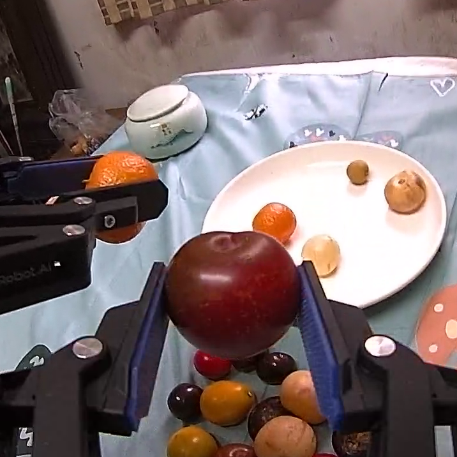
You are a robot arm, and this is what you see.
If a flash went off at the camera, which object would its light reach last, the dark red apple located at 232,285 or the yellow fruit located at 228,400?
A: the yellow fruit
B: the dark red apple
A: the yellow fruit

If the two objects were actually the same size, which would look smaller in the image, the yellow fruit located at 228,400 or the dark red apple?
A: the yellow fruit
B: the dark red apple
A: the yellow fruit

